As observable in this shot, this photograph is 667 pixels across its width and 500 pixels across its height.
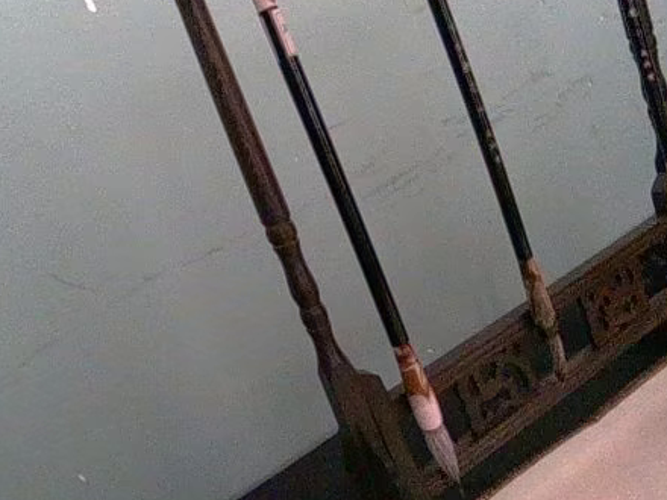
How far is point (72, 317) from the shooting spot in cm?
37.3

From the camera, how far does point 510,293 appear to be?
20.29 inches

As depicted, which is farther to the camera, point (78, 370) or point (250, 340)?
point (250, 340)

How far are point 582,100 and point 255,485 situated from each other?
16.26 inches

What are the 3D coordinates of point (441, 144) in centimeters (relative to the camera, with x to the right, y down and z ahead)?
(8.3, -8.2, 47.1)

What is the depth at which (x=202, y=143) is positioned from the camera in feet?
1.290

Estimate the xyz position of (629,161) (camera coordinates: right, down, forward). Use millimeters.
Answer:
(263, -80, 555)

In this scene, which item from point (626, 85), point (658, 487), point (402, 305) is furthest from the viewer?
point (626, 85)

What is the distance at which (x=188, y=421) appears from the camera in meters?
0.415

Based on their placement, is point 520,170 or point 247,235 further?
point 520,170

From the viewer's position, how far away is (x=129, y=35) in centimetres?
36.4

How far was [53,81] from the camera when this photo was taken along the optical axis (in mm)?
349

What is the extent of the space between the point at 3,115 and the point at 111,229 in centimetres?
9.4

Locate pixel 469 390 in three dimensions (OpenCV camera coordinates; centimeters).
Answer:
(7.2, 7.5, 33.0)

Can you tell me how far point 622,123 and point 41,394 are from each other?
1.696 ft

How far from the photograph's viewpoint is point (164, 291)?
1.299ft

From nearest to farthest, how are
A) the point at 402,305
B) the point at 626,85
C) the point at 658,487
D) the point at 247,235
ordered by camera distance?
the point at 658,487
the point at 247,235
the point at 402,305
the point at 626,85

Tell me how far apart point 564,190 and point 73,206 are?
0.397m

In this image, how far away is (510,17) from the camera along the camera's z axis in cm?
48.1

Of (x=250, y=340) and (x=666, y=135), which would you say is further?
(x=250, y=340)

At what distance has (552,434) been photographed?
15.33 inches

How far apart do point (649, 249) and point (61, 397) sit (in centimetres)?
37.5

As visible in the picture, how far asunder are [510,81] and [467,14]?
0.065m
